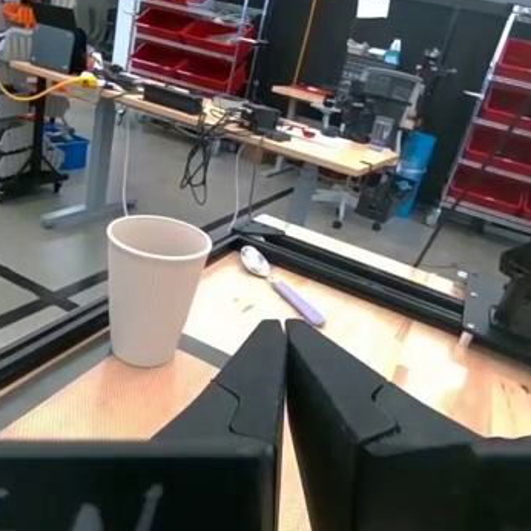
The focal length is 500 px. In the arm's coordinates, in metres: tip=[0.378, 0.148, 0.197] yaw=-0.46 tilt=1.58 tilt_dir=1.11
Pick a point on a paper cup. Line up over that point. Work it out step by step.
Paper cup: pixel (155, 290)
Spot straight below the gripper: below the image
Offset right in the image ~ -0.052 m
Offset up in the image ~ 0.251 m
Image right, in the arm's axes = (cos(yaw), sin(yaw)) = (cos(-0.46), sin(-0.46)) = (0.896, -0.444)
Image up, in the arm's axes = (-sin(yaw), cos(yaw)) = (0.444, 0.896)
Move = offset right * image right + offset up * image up = -0.052 * (0.896, -0.444) + 0.251 * (0.444, 0.896) = (0.065, 0.248) m
Target = tip + move = (0.378, 0.148) + (0.065, 0.248) = (0.443, 0.396) m
Length of the move = sqrt(0.065**2 + 0.248**2) = 0.256 m
Already lined up (within 0.02 m)? 0.256 >= 0.02, so no
